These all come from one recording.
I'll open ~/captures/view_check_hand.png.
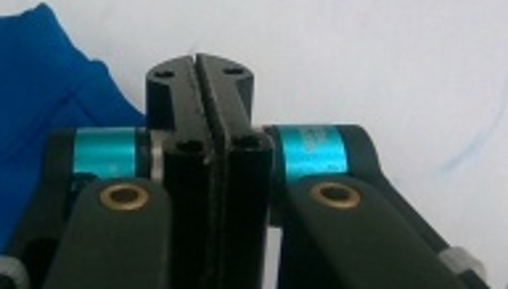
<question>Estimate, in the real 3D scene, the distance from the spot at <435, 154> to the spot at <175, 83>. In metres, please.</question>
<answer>About 0.079 meters.</answer>
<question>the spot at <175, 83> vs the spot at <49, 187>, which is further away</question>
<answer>The spot at <175, 83>.</answer>
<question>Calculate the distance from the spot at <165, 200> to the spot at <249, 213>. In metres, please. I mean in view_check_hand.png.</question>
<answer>About 0.020 meters.</answer>
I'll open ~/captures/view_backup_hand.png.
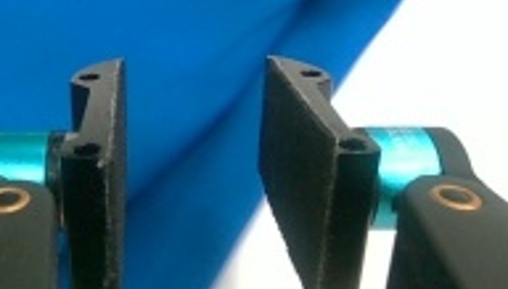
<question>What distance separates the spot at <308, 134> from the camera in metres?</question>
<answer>About 0.092 meters.</answer>
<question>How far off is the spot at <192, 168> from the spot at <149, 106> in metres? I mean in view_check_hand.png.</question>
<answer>About 0.025 meters.</answer>
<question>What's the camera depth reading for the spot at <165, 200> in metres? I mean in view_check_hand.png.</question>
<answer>About 0.072 meters.</answer>
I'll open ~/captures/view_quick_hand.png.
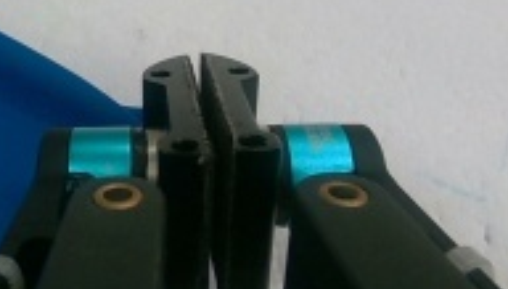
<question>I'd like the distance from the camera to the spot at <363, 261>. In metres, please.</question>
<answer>About 0.065 meters.</answer>
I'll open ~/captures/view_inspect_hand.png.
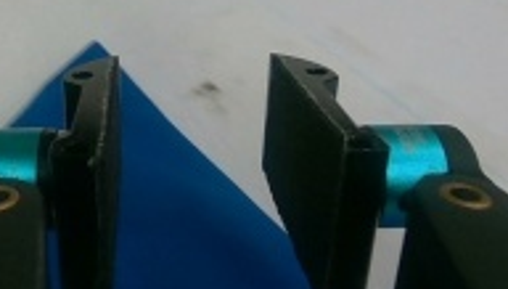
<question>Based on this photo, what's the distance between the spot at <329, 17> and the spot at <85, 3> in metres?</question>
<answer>About 0.087 meters.</answer>
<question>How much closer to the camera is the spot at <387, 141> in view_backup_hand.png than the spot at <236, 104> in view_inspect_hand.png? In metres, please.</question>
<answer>0.095 meters.</answer>
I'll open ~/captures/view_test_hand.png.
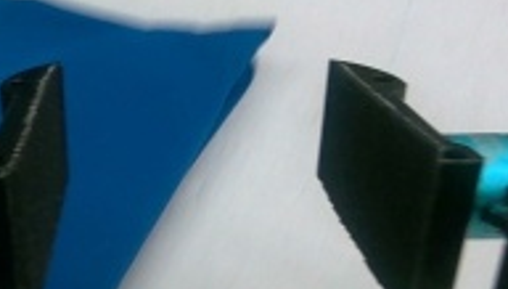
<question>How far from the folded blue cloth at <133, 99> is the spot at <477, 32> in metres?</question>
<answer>About 0.161 meters.</answer>
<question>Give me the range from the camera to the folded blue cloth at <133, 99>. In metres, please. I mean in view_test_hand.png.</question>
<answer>About 0.242 meters.</answer>
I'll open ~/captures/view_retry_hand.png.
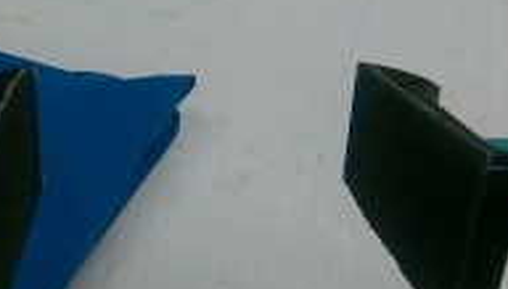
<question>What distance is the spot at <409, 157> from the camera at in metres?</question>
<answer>About 0.094 meters.</answer>
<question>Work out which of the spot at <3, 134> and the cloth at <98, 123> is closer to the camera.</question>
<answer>The spot at <3, 134>.</answer>
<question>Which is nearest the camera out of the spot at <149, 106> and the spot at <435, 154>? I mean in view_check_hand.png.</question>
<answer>The spot at <149, 106>.</answer>
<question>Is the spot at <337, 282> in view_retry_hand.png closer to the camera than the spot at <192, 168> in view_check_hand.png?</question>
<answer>Nope.</answer>
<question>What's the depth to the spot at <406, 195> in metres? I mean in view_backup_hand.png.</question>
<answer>About 0.076 meters.</answer>
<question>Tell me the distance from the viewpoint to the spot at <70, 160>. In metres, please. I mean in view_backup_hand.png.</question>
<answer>About 0.077 meters.</answer>
